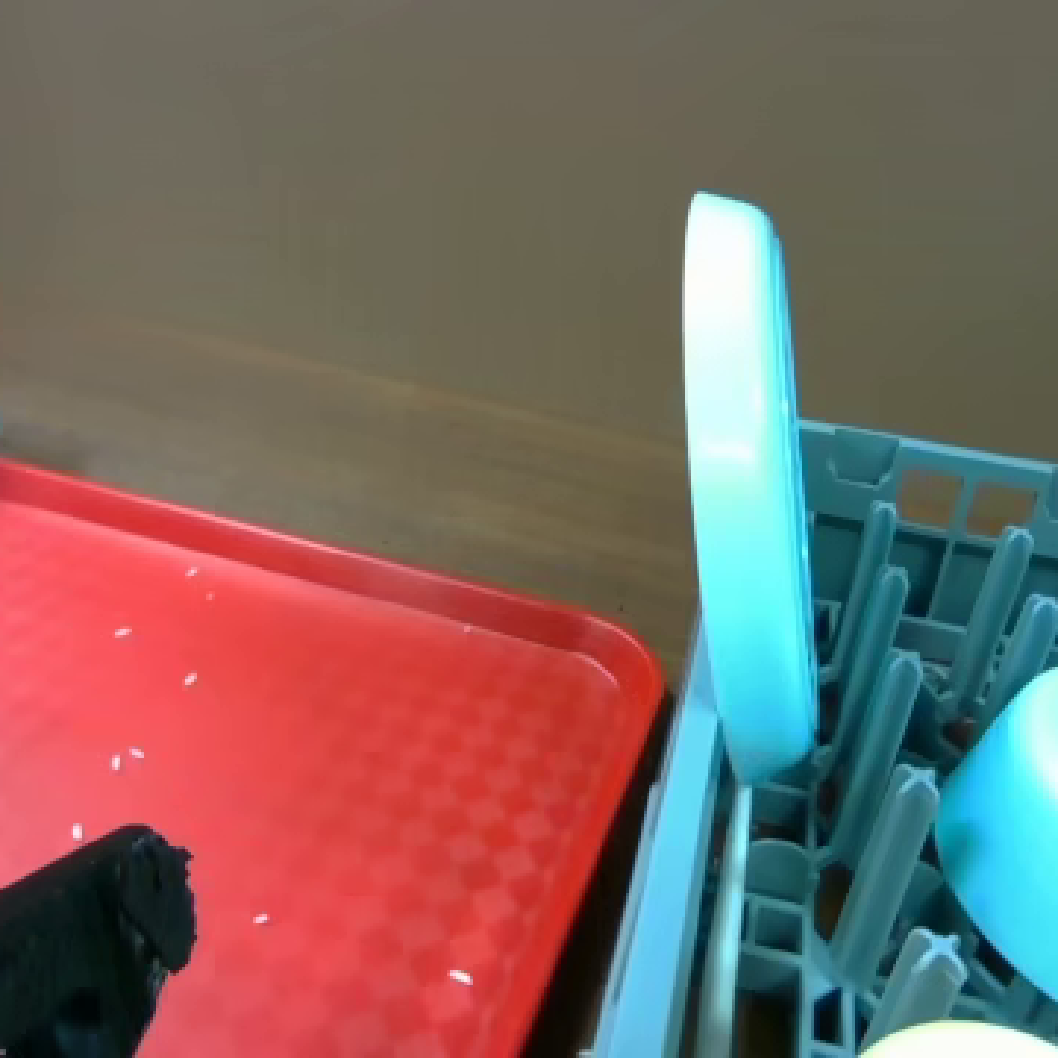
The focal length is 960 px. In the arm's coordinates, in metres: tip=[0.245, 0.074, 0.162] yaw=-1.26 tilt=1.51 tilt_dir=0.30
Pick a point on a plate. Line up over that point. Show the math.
Plate: at (747, 474)
Going straight down, the gripper lands: below the picture
Gap right in the picture ≈ 0.023 m
Gap up in the picture ≈ 0.100 m
Picture right, in the arm's axes = (cos(yaw), sin(yaw)) = (cos(-1.26), sin(-1.26)) = (0.306, -0.952)
Picture up, in the arm's axes = (-sin(yaw), cos(yaw)) = (0.952, 0.306)
Move = gap right × picture right + gap up × picture up = 0.023 × (0.306, -0.952) + 0.100 × (0.952, 0.306) = (0.102, 0.009) m
New position = tip + move = (0.245, 0.074) + (0.102, 0.009) = (0.347, 0.083) m
Distance to move = √(0.102² + 0.009²) = 0.102 m
Lined up to begin with (within 0.02 m)? 0.102 ≥ 0.02, so no
